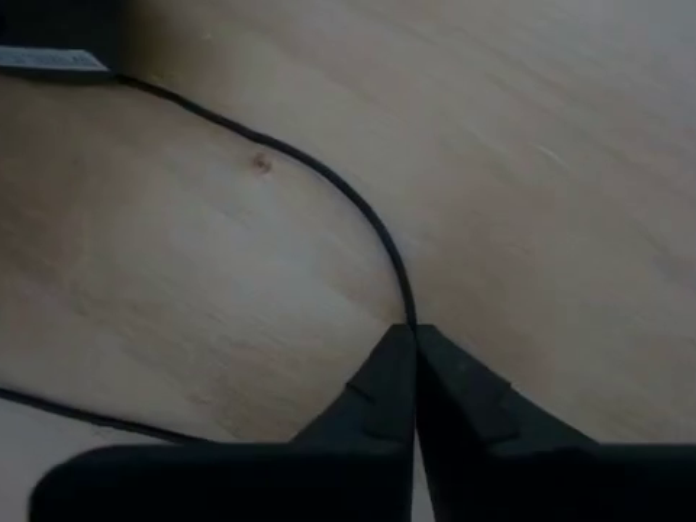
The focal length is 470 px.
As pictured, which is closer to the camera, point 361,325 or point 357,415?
point 357,415

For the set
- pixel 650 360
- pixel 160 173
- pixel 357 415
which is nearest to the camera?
pixel 357 415

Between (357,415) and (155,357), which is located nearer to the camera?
(357,415)

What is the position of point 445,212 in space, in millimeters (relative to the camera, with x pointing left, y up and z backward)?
(-21, 10, -100)

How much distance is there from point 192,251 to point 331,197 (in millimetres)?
35

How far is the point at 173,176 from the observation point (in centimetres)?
11.2

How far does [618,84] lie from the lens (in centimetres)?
9.5

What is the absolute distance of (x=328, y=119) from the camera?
0.348ft

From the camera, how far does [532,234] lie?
9.7 centimetres

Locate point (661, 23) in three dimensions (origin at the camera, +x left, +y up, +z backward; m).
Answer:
(-0.065, 0.049, -0.094)

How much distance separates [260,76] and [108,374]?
7.8 cm

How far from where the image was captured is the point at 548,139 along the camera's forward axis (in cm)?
9.7

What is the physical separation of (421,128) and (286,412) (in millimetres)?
69

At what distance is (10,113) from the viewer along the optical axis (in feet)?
0.40

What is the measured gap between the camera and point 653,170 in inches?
3.66

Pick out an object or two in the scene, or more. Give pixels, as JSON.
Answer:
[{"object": "cord", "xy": [332, 174]}]

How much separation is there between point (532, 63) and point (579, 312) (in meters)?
0.05

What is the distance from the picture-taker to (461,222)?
3.92 inches
